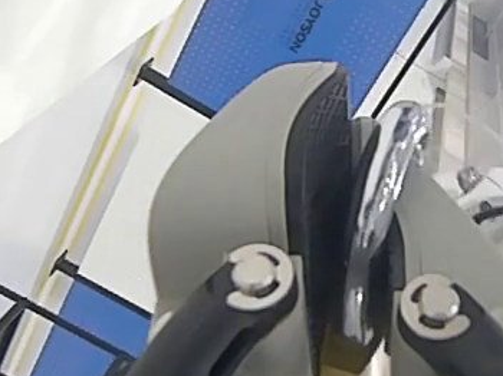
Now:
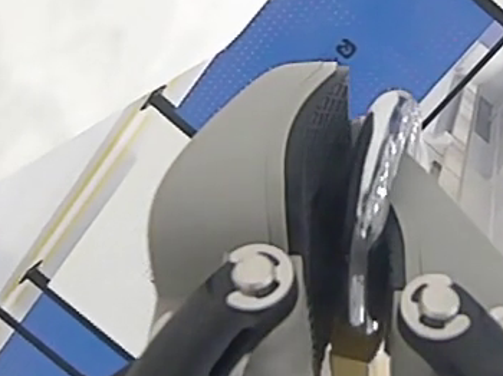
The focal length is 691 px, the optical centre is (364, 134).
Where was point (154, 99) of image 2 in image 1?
[145, 73]
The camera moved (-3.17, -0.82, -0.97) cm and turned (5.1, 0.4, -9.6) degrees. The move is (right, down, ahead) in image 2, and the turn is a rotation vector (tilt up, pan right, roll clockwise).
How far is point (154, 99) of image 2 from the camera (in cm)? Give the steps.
Match in image 1: (145, 73)
Lens distortion: small
Corrected for the turn = (145, 73) rotated by (-5.1, -0.4, 9.6) degrees = (149, 98)
Disparity in x = 149 − 154 = -5 px, too small to triangulate
Estimated depth ≈ 370.1 cm
